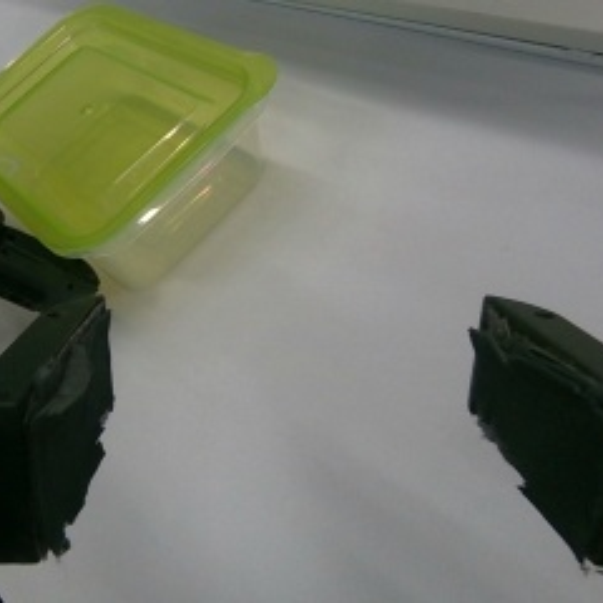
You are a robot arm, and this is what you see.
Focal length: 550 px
Prompt: In this picture, how far from the camera is the container at 104,134? Tell me briefly.
Response: The distance between the lens and the container at 104,134 is 23.1 cm.

Prompt: To grasp the container at 104,134, what opening width is needed? Tell me briefly.
Response: The container at 104,134 is roughly 10.9 cm across.

